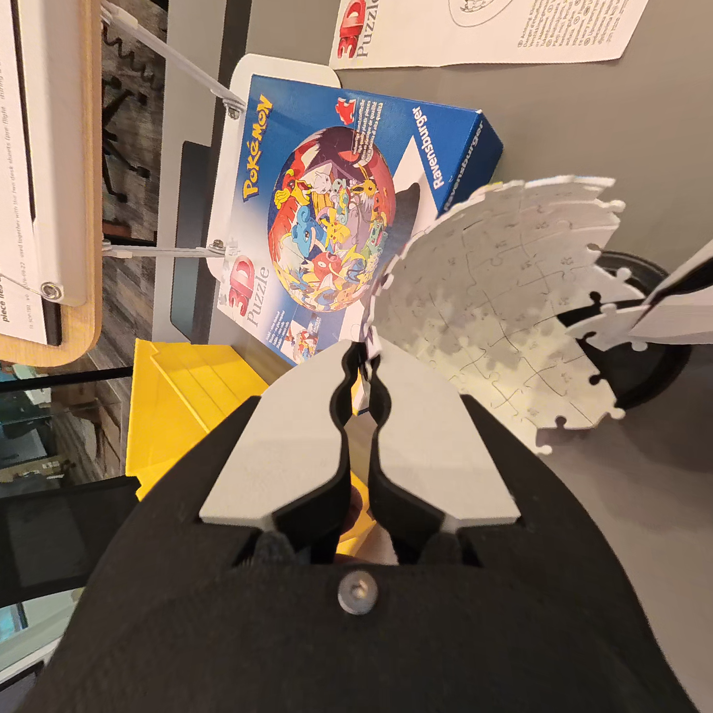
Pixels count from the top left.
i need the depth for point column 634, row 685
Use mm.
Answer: About 39mm
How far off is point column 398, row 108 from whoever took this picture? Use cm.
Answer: About 18.8cm
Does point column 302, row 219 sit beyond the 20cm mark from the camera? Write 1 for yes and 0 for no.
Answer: 1
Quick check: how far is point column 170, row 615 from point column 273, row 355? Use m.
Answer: About 0.331m
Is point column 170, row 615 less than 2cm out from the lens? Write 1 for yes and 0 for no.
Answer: 0
